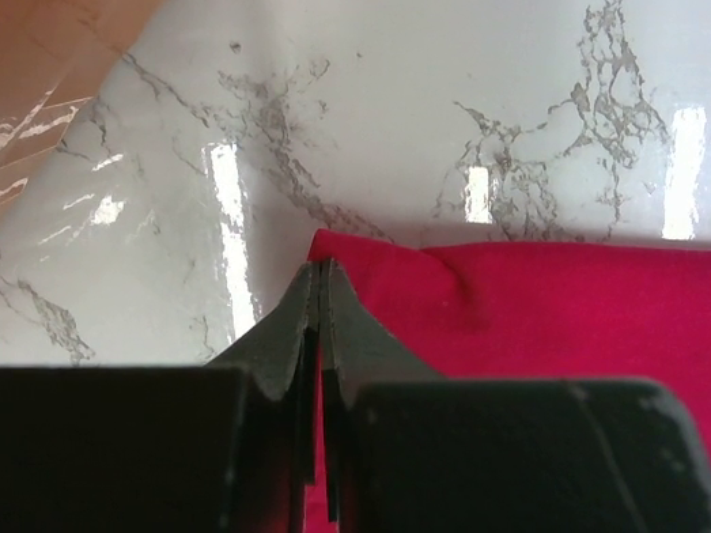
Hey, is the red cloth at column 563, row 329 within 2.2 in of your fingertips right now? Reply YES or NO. NO
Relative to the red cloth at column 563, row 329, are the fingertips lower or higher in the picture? higher
